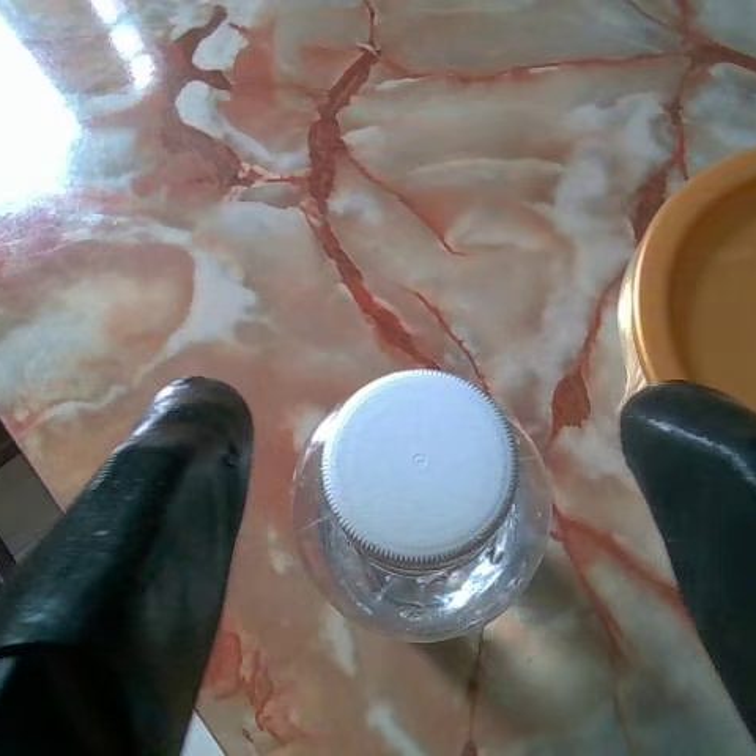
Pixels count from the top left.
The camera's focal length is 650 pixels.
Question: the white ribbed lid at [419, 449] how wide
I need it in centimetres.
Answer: 2.7 cm

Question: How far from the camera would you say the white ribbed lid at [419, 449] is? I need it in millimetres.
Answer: 90 mm

